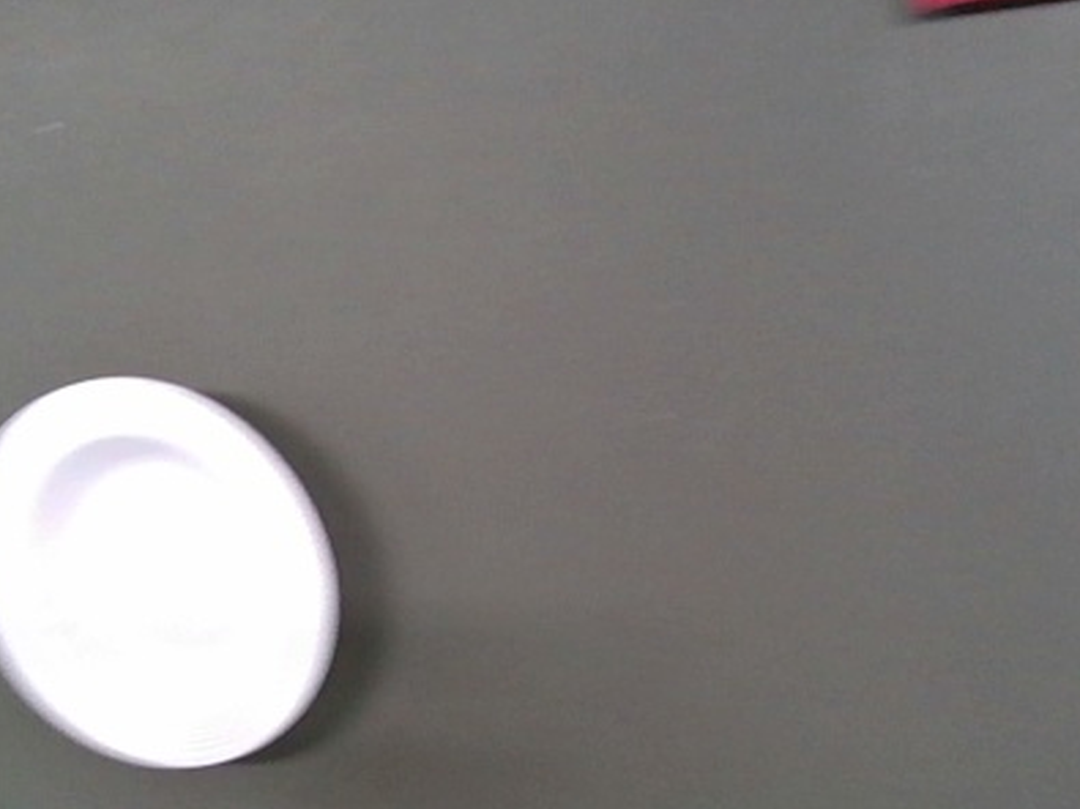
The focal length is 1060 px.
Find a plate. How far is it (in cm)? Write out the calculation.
Position in the image: (149, 561)
Edges: (150, 381), (150, 763)
Size in the image = 763 - 381 = 382 px
Physical size ≈ 21.8 cm
Distance = focal length · physical size / size in the image = 1060 · 21.8 / 382 = 60.5 cm
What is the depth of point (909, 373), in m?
0.476
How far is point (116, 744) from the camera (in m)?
0.608
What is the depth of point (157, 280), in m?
0.562
